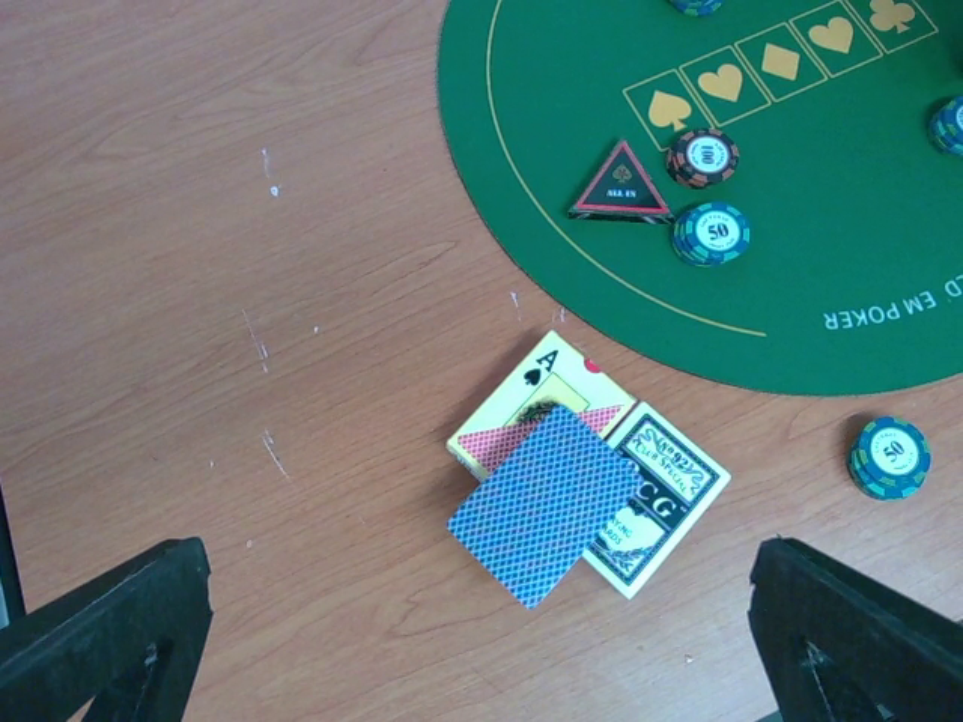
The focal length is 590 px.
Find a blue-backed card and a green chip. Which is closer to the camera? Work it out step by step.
Blue-backed card: at (542, 504), depth ≈ 31.0 cm
Green chip: at (710, 232), depth ≈ 36.7 cm
Depths: 31.0 < 36.7
Closer: blue-backed card
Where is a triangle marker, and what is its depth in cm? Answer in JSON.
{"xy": [620, 181], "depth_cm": 38.3}
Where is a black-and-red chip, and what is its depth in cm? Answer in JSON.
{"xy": [703, 155], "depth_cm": 38.1}
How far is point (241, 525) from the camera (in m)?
0.35
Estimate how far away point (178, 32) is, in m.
0.44
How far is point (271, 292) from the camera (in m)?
0.39
